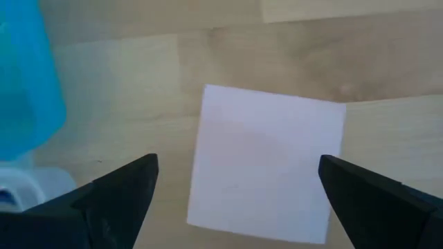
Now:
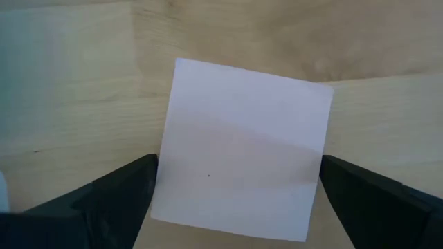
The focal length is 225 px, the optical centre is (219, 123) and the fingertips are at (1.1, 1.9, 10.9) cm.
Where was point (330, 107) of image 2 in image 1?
[343, 122]
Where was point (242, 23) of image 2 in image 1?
[275, 50]
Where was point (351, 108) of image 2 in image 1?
[374, 127]
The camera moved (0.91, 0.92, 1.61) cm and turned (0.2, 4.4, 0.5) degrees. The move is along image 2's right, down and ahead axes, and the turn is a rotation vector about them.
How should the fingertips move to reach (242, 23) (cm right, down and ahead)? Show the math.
Match in image 1: (275, 50)
Lens distortion: small
With the camera's turn undone = (275, 50) rotated by (-0.2, -4.4, -0.5) degrees = (256, 52)
Parallax in y = 52 − 23 = 29 px
Pixels from centre = 52 − 123 = -71 px
Depth = (focal length × move down − pixels from centre × move ahead) ÷ parallax = (225 × 0.92 − (-71) × 1.61) ÷ 29 = (207 − (-114.31)) ÷ 29 = 321.31 ÷ 29 = 11.1 cm
Right of the camera = (x − centre x) × depth ÷ focal length = (242 − 219) × 11.1 ÷ 225 = 1.1 cm
Down from the camera = (y − centre y) × depth ÷ focal length = (23 − 123) × 11.1 ÷ 225 = -4.9 cm
From the fingertips = (right, down, depth) − fingertips = (1.1, -4.9, 11.1) − (1.1, 1.9, 10.9) = (0.0, -6.8, 0.2) cm
If I closed now, would that point be between the fingertips? no
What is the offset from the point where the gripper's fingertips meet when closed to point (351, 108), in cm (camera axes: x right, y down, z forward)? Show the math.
Match in image 1: (374, 127)
Lens distortion: small
With the camera's turn undone = (374, 127) rotated by (-0.2, -4.4, -0.5) degrees = (350, 126)
Parallax in y = 126 − 108 = 18 px
Pixels from centre = 126 − 123 = 3 px
Depth = (focal length × move down − pixels from centre × move ahead) ÷ parallax = (225 × 0.92 − 3 × 1.61) ÷ 18 = (207 − 4.83) ÷ 18 = 202.17 ÷ 18 = 11.2 cm
Right of the camera = (x − centre x) × depth ÷ focal length = (351 − 219) × 11.2 ÷ 225 = 6.6 cm
Down from the camera = (y − centre y) × depth ÷ focal length = (108 − 123) × 11.2 ÷ 225 = -0.7 cm
From the fingertips = (right, down, depth) − fingertips = (6.6, -0.7, 11.2) − (1.1, 1.9, 10.9) = (5.5, -2.6, 0.3) cm
If I closed now, would that point be between the fingertips? no
